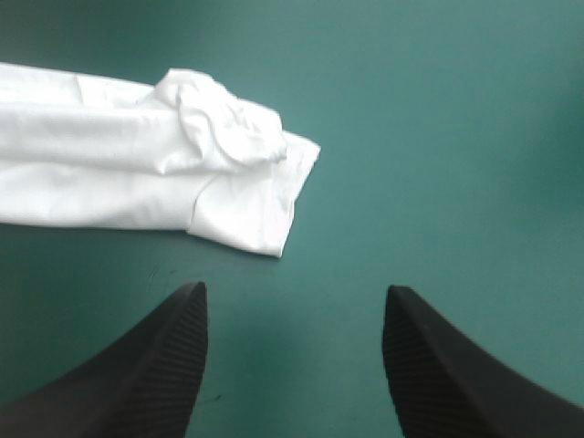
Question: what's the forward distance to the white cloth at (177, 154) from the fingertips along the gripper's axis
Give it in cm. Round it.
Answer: Looks like 27 centimetres.

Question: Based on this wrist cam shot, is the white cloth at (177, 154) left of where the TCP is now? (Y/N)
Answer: Y.

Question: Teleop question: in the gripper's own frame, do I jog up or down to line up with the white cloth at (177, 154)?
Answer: Move down.

